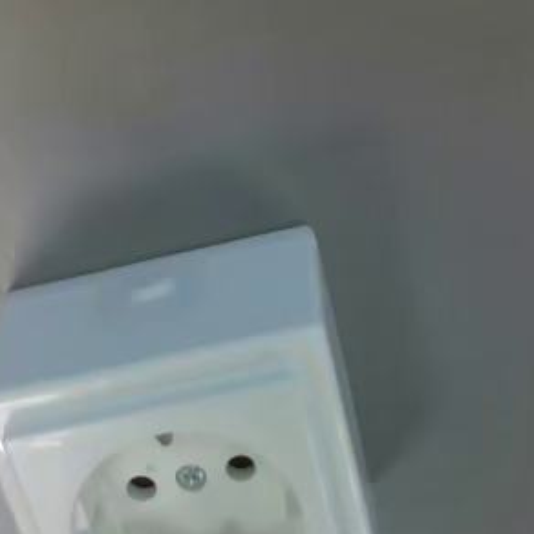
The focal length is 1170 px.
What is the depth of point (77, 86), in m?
0.210
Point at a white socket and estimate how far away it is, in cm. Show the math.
Location: (161, 405)
Opposite edges: (6, 494), (351, 418)
Size in the image = √((351 − 6)² + (494 − 418)²) = 353 px
Physical size ≈ 6.0 cm
Distance = focal length × physical size / size in the image = 1170 × 6.0 / 353 = 19.9 cm
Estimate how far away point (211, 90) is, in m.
0.209
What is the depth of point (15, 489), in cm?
19.8
